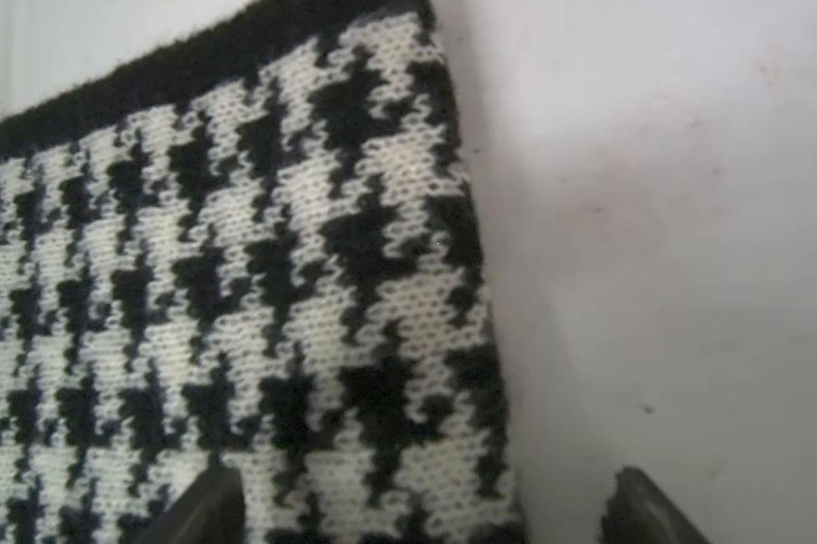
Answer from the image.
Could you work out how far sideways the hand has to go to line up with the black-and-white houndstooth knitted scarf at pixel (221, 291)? Left by 4.3 cm
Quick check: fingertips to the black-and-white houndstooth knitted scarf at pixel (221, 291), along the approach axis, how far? Roughly 3.2 cm
